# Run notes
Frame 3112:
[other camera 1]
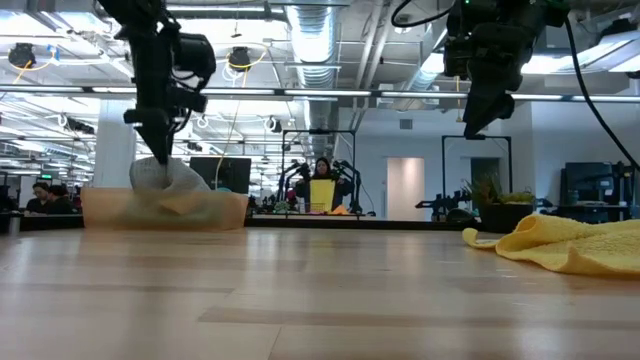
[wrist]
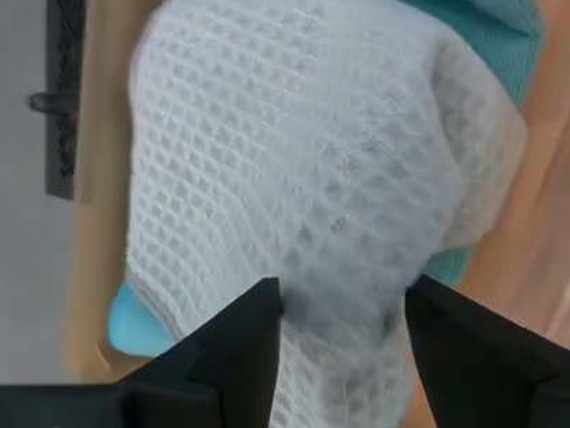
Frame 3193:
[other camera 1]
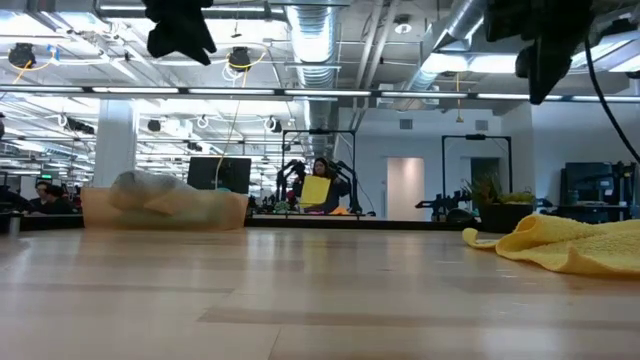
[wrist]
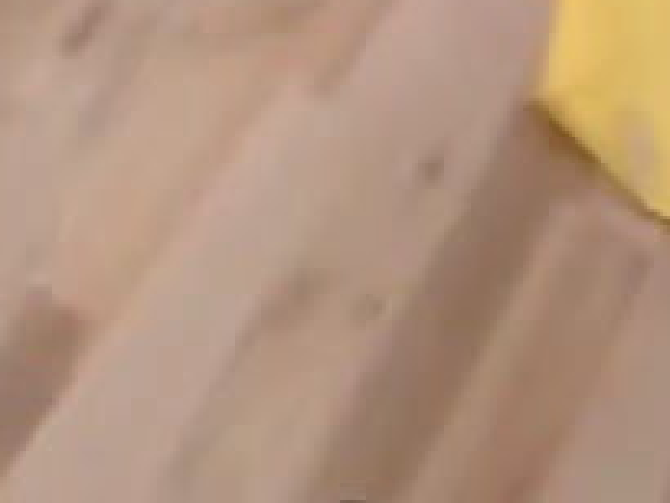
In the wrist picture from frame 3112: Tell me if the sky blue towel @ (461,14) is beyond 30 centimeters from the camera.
Nope.
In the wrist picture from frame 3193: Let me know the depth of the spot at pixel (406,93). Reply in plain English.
The camera sees the spot at pixel (406,93) at a depth of 49.7 centimeters.
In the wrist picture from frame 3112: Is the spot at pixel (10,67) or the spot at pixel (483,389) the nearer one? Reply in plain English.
Between the spot at pixel (10,67) and the spot at pixel (483,389), the one closer to the camera is the spot at pixel (483,389).
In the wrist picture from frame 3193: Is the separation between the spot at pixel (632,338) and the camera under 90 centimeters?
Yep.
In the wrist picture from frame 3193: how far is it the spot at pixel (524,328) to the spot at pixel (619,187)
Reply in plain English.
The straight-line distance between the spot at pixel (524,328) and the spot at pixel (619,187) is 9.3 centimeters.
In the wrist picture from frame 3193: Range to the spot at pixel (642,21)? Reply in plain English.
Looking through the camera, the spot at pixel (642,21) is about 56.5 centimeters away.
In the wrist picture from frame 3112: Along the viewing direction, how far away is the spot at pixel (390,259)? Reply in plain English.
The spot at pixel (390,259) has a depth from the camera of 10.6 centimeters.
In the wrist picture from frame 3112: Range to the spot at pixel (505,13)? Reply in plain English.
The picture puts the spot at pixel (505,13) at a depth of 15.1 centimeters.
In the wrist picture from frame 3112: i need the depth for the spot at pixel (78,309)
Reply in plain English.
The spot at pixel (78,309) has a depth from the camera of 24.6 centimeters.
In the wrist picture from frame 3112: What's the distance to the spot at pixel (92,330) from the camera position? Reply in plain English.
From where the picture was taken, the spot at pixel (92,330) is about 25.4 centimeters away.
